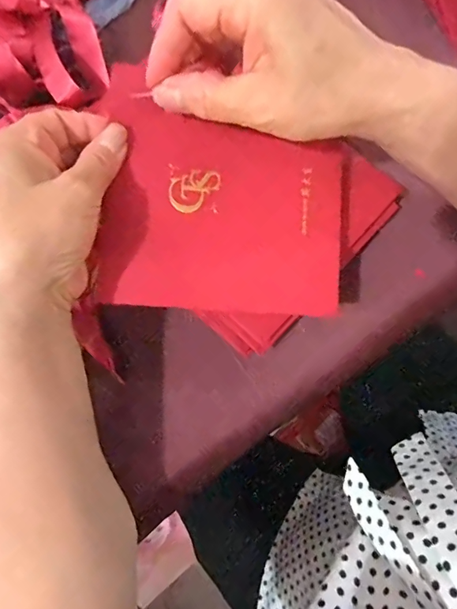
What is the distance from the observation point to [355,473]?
246 millimetres

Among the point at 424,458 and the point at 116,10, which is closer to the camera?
the point at 424,458

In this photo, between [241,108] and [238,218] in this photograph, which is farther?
[238,218]

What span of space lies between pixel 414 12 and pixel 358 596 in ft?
1.362

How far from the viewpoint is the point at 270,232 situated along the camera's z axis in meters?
0.233

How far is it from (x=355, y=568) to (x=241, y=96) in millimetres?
250

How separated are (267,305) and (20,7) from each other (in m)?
0.298

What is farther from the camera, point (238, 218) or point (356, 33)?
point (238, 218)

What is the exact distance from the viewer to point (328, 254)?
233 millimetres

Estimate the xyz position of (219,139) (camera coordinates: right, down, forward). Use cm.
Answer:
(-0.5, -9.8, 23.6)

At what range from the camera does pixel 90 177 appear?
0.202 metres

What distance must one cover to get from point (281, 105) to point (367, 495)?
8.58 inches

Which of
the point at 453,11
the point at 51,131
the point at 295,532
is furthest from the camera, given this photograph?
the point at 295,532

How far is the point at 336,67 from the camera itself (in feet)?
0.560

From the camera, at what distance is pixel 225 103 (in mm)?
190

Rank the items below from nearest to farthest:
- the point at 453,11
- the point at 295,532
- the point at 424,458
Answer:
the point at 424,458
the point at 453,11
the point at 295,532

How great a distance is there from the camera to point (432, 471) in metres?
0.233

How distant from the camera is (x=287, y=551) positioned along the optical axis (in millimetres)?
375

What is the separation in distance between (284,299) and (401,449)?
13.4cm

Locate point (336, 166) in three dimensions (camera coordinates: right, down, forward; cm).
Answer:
(6.5, -8.3, 24.1)

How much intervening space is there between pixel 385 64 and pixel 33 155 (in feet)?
0.553

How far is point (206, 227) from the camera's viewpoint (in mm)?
233

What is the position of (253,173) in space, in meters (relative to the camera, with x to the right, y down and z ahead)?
(0.015, -0.078, 0.237)
